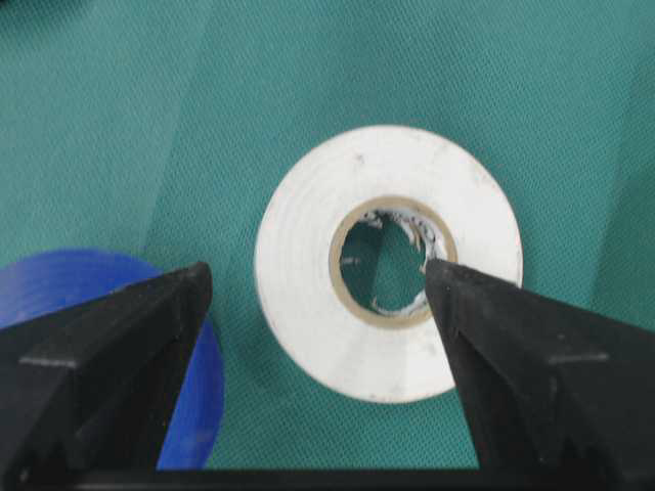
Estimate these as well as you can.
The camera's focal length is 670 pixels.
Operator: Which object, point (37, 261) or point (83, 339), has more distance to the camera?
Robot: point (37, 261)
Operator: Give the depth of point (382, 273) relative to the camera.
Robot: approx. 20.4 centimeters
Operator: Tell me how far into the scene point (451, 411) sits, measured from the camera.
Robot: approx. 20.4 centimeters
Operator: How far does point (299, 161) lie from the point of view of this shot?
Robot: approx. 18.4 centimeters
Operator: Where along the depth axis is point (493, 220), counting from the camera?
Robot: approx. 19.1 centimeters
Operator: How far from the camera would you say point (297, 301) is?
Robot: approx. 18.1 centimeters
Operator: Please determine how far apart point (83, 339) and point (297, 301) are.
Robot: approx. 9.2 centimeters
